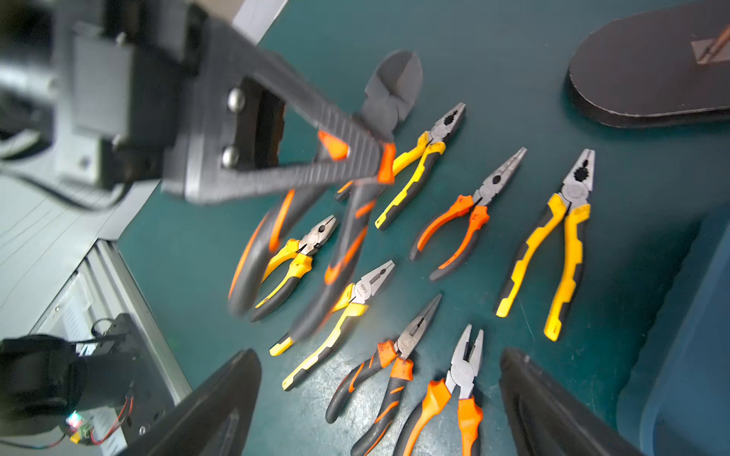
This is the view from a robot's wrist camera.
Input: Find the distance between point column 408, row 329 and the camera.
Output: 265 mm
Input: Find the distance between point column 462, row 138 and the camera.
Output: 323 mm
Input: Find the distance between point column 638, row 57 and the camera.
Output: 265 mm
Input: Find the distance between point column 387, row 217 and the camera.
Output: 313 mm
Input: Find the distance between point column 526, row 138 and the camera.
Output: 295 mm
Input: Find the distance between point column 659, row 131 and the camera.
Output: 252 mm
